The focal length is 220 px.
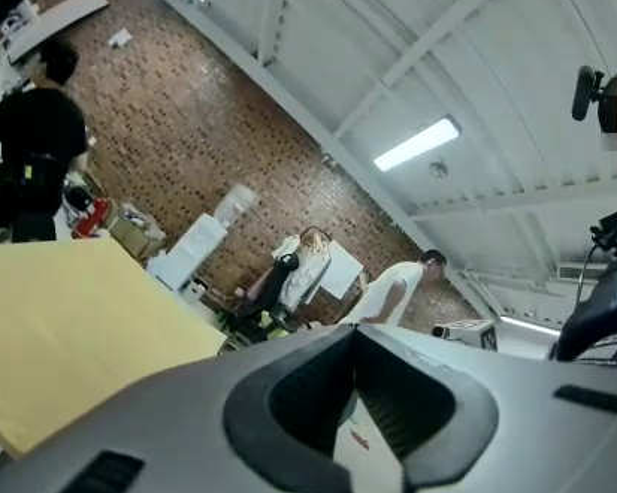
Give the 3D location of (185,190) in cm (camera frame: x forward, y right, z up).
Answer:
(255.8, -147.7, 62.4)

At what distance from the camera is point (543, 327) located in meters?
2.511

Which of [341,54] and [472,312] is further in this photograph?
[472,312]

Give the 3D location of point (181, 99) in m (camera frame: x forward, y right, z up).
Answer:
(2.429, -1.715, 1.804)

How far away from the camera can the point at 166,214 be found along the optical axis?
99.42 inches

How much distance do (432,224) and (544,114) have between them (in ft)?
7.824

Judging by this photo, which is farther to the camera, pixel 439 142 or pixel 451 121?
pixel 439 142

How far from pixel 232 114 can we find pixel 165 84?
1.051 meters

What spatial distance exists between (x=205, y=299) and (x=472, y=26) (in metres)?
3.610

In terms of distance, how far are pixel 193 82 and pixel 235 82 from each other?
0.563m

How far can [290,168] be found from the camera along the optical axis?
2810 mm

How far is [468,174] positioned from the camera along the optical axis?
2.002m

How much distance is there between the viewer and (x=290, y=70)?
2587mm

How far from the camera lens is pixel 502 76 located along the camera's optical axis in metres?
0.968

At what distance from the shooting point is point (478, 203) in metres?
2.004

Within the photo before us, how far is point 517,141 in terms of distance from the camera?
1.273 m

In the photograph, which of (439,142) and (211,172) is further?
(211,172)
